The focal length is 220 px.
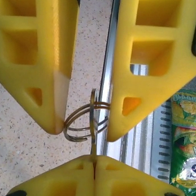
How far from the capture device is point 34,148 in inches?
11.70

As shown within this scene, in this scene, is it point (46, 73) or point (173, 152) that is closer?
point (46, 73)

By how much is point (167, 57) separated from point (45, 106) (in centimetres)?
3.8

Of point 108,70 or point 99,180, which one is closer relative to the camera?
point 99,180

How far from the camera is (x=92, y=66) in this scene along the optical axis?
1.147 feet

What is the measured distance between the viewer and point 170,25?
0.202 ft

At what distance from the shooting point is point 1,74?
62 mm

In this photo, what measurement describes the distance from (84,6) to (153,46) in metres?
0.348

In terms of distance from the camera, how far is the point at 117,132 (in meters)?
0.067

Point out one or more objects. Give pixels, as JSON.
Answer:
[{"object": "double wire ring", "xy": [76, 138]}]

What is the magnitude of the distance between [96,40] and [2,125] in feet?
0.642

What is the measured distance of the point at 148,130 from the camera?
1.136ft

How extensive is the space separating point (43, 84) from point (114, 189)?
41 mm

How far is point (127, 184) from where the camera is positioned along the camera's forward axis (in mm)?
74

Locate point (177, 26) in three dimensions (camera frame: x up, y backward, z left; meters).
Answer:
(0.019, -0.056, -0.020)

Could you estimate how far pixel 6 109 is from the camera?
300 millimetres

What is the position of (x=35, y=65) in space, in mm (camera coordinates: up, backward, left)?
(9, -61, 17)
